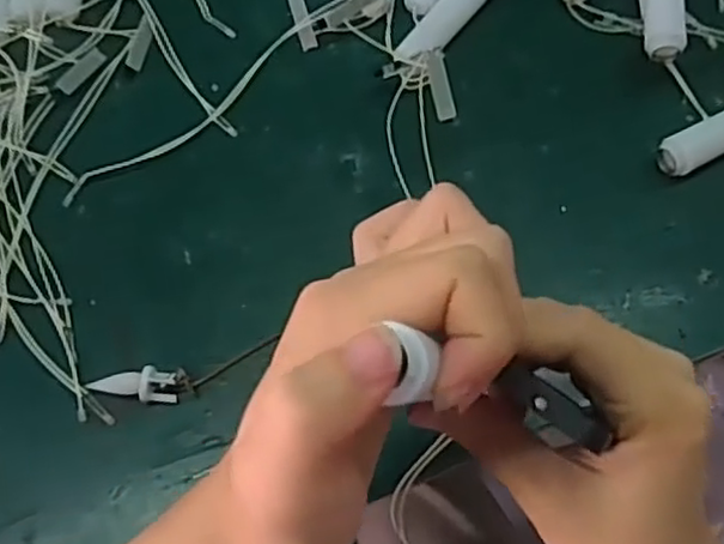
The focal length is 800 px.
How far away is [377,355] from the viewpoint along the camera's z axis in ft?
0.581

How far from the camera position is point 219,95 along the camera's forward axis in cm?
41.2

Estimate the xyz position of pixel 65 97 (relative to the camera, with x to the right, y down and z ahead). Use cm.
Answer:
(-14.9, -8.8, 40.7)

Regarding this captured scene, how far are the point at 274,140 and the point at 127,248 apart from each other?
90 millimetres

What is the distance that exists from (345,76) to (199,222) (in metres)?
0.110

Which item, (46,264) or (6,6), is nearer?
(46,264)

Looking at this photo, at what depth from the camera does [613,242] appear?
0.384m

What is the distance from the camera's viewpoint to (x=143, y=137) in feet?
1.323

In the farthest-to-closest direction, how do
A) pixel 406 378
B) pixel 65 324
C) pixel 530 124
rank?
pixel 530 124
pixel 65 324
pixel 406 378

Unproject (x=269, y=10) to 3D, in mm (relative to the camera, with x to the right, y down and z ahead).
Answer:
(-50, -141, 434)

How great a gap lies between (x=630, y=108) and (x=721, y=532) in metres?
0.432

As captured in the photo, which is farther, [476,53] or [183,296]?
[476,53]

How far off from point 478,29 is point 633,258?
14.8cm

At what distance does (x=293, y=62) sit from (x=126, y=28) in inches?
3.60

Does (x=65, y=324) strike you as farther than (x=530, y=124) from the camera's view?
No

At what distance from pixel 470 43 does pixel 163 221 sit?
18.5cm

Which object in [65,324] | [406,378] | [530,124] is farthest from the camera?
[530,124]

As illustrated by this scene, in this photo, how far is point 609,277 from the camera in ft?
1.234

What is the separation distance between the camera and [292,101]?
414 mm

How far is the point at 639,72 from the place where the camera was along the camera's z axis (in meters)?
0.419

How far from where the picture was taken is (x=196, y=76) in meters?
0.416

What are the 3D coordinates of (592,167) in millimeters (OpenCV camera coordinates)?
(116, -53, 398)

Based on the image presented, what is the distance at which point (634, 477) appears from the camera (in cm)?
23.4
